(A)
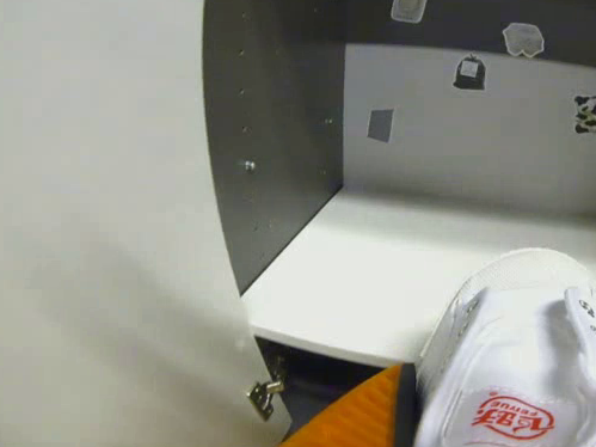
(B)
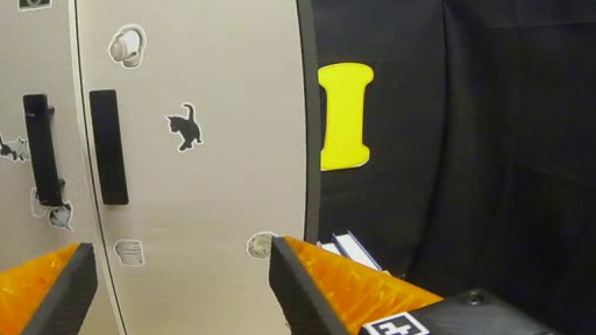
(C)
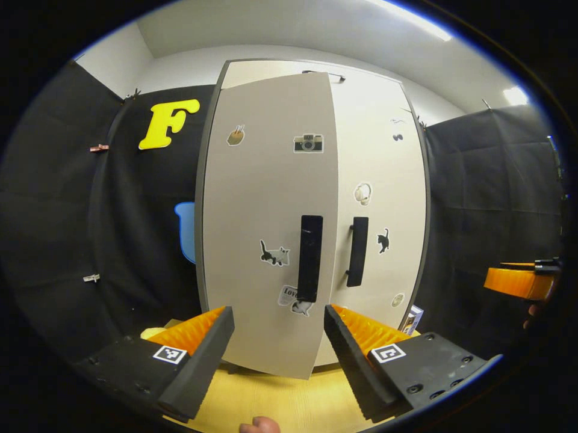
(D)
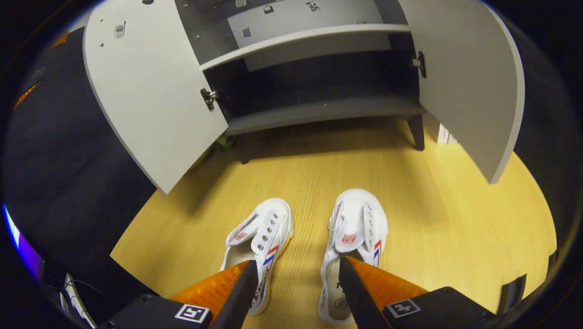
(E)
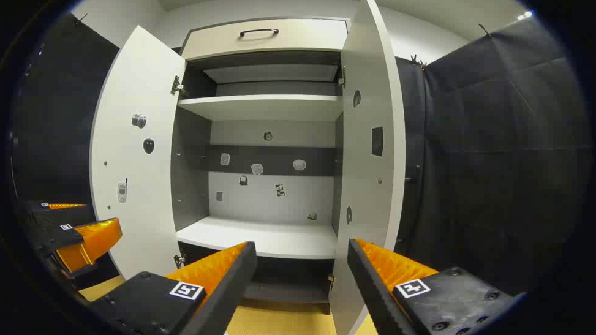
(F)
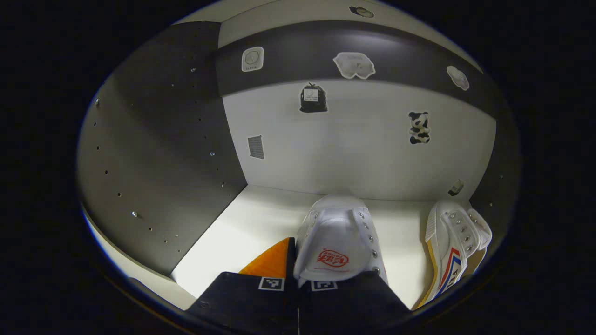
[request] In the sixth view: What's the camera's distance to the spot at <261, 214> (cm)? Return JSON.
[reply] {"value_cm": 24.4}
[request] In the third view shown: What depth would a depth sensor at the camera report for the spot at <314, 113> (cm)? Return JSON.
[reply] {"value_cm": 29.7}
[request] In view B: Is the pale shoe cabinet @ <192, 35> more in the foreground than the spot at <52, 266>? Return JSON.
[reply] {"value": false}
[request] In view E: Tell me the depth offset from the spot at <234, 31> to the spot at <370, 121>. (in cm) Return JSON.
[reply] {"value_cm": -15.4}
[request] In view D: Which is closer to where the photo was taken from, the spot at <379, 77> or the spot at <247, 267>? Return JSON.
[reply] {"value": "spot at <247, 267>"}
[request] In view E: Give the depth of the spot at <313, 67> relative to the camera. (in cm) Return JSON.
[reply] {"value_cm": 55.3}
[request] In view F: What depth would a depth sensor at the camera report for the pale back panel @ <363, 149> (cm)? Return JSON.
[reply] {"value_cm": 18.6}
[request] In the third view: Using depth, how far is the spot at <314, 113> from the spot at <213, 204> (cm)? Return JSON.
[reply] {"value_cm": 26.8}
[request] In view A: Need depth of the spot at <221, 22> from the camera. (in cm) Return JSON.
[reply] {"value_cm": 20.6}
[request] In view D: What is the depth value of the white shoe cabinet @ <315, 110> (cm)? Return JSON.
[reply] {"value_cm": 41.0}
